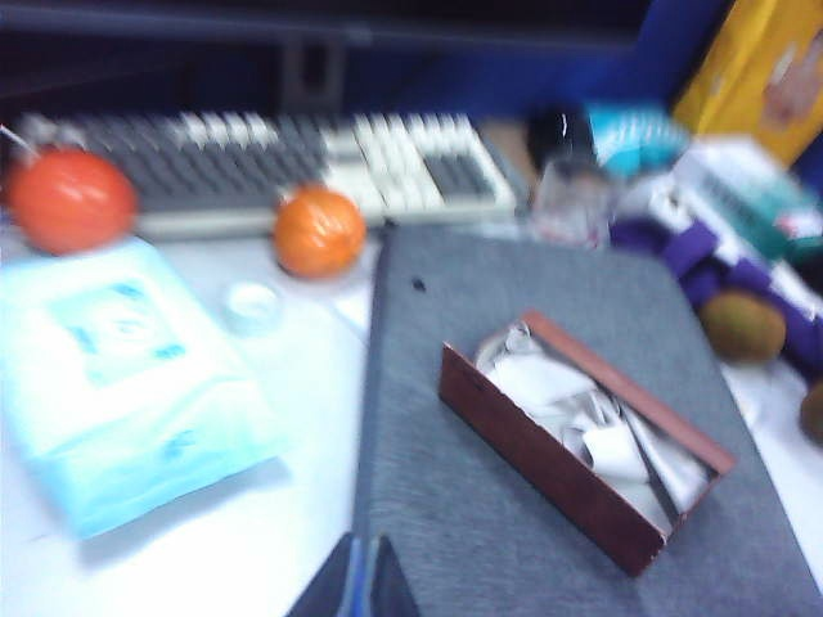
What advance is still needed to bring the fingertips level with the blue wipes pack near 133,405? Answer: 19.4 centimetres.
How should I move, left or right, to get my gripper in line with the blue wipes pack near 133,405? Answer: Left.
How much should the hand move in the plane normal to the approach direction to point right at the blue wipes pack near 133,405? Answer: Left: 15.4 centimetres; down: 12.5 centimetres.
